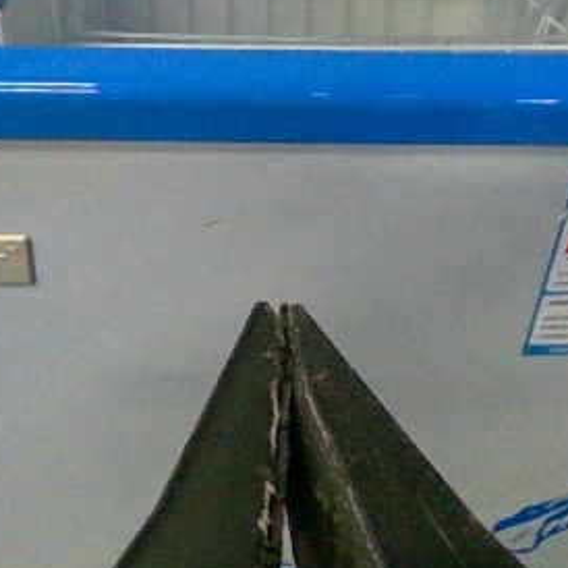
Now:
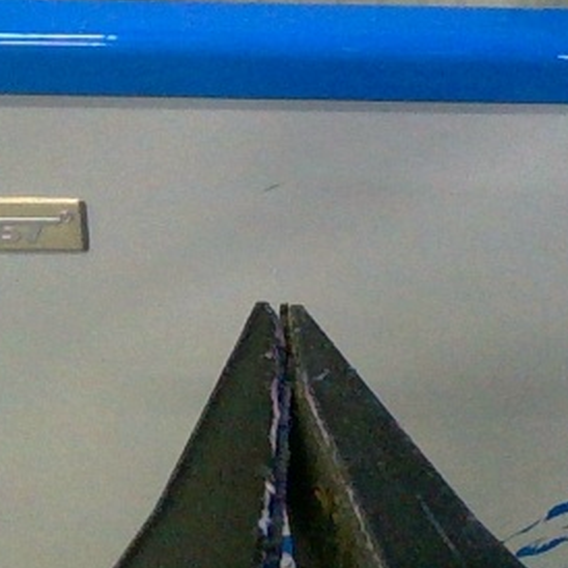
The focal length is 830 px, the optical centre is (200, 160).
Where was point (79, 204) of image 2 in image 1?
[26, 241]
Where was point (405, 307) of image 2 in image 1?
[345, 335]
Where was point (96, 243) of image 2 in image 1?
[43, 277]
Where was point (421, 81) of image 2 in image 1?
[350, 125]
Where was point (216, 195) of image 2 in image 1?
[158, 231]
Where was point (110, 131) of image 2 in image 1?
[54, 172]
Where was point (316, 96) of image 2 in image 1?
[250, 138]
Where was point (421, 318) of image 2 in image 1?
[361, 345]
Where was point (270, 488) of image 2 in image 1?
on the gripper
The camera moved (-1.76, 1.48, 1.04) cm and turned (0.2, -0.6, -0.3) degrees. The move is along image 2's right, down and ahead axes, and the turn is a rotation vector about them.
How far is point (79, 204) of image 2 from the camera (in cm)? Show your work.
Same point in image 1: (26, 241)
Lens distortion: small
With the camera's turn undone = (26, 241) rotated by (-0.2, 0.6, 0.3) degrees = (35, 243)
Parallax in x = 35 - 79 = -44 px
Pixels from centre = 35 - 200 = -165 px
Depth = (focal length * move right - pixels from centre * move ahead) / parallax = (830 * (-1.76) - (-165) * 1.04) / (-44) = (-1460.8 - (-171.6)) / (-44) = -1289.2 / (-44) = 29.3 cm
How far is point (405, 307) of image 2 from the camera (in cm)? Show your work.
Same point in image 1: (345, 335)
Lens distortion: small
With the camera's turn undone = (345, 335) rotated by (-0.2, 0.6, 0.3) degrees = (353, 339)
Parallax in x = 353 - 405 = -52 px
Pixels from centre = 353 - 200 = 153 px
Depth = (focal length * move right - pixels from centre * move ahead) / parallax = (830 * (-1.76) - 153 * 1.04) / (-52) = (-1460.8 - 159.12) / (-52) = -1619.92 / (-52) = 31.2 cm
